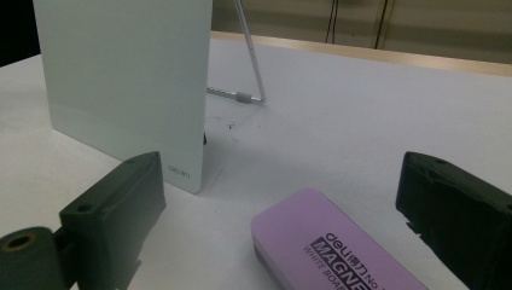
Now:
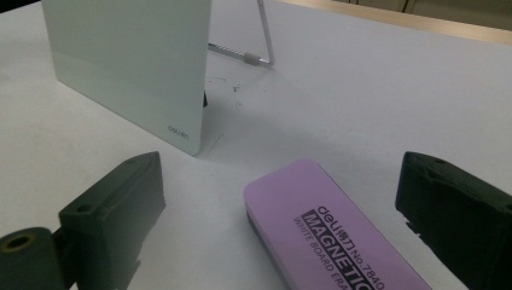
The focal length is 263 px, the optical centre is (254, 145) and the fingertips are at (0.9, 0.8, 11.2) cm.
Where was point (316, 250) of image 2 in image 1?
[329, 278]
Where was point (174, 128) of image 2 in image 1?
[174, 168]
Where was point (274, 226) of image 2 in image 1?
[285, 257]
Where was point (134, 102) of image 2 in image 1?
[133, 144]
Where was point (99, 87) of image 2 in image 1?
[96, 133]
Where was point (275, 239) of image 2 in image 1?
[286, 270]
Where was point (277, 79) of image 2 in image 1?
[270, 114]
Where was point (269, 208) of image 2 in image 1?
[278, 239]
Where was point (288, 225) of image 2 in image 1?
[298, 255]
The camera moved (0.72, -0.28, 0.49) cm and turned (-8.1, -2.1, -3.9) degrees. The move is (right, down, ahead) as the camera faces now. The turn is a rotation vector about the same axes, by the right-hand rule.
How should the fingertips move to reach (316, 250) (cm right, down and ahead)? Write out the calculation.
Match in image 1: (329, 278)
Lens distortion: small, but there's too little parallax to triangulate reliably
Depth ≈ 12.5 cm
Right of the camera = (x - centre x) * depth / focal length = (316 - 254) * 12.5 / 263 = 2.9 cm
Down from the camera = (y - centre y) * depth / focal length = (250 - 145) * 12.5 / 263 = 5.0 cm
Offset = (right, down, depth) - fingertips = (2.9, 5.0, 12.5) - (0.9, 0.8, 11.2) = (2.0, 4.2, 1.3) cm
Between the fingers? no
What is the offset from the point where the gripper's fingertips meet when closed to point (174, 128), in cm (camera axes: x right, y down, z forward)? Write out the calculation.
Match in image 1: (174, 168)
Lens distortion: small, but there's too little parallax to triangulate reliably
Depth ≈ 20.6 cm
Right of the camera = (x - centre x) * depth / focal length = (174 - 254) * 20.6 / 263 = -6.3 cm
Down from the camera = (y - centre y) * depth / focal length = (128 - 145) * 20.6 / 263 = -1.3 cm
Offset = (right, down, depth) - fingertips = (-6.3, -1.3, 20.6) - (0.9, 0.8, 11.2) = (-7.2, -2.1, 9.4) cm
Between the fingers? no
